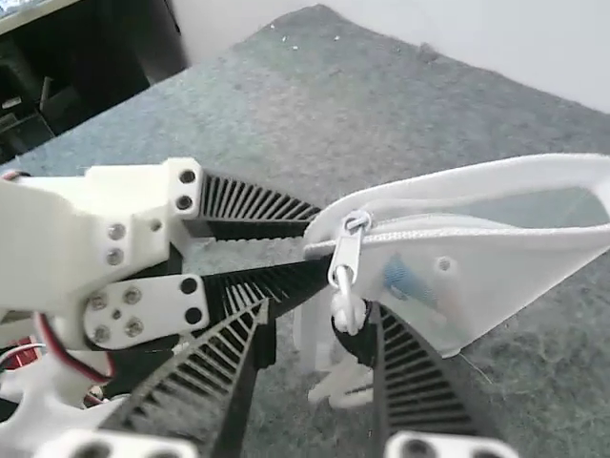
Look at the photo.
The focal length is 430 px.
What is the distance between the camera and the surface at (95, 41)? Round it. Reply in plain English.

Approximately 135 cm.

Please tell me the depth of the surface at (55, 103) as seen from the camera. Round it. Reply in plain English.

About 146 cm.

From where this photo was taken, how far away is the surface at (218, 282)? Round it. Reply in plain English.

18 cm.

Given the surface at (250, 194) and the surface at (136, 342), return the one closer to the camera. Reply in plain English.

Going with the surface at (136, 342).

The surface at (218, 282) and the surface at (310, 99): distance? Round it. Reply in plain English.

Roughly 45 cm.

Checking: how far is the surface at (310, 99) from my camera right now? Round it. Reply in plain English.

Somewhere near 58 cm.

